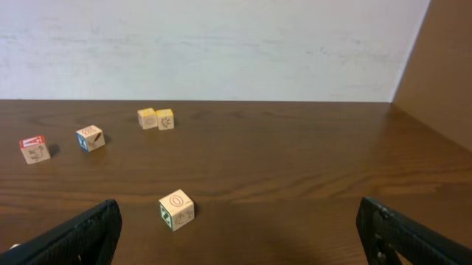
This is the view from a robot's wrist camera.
**Question:** Determine if the end effector, advanced 10 cm along its pointing direction, would still be short of the red-edged block at [33, 147].
**Answer:** Yes

**Question:** State the lateral offset of the red-edged block at [33, 147] with respect to the gripper tips. Tell me briefly.
**Answer:** 30.5 cm to the left, approximately.

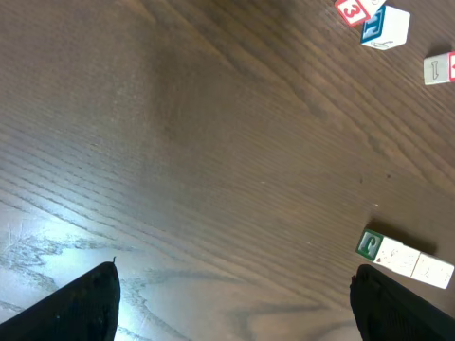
**Question:** Determine if the end effector, advanced 41 cm along its pointing direction, would still be short of the green-edged block at [368, 247].
**Answer:** No

**Question:** State the lateral offset of the green-edged block at [368, 247] with respect to the gripper tips. Tell me briefly.
**Answer:** 14.3 cm to the right, approximately.

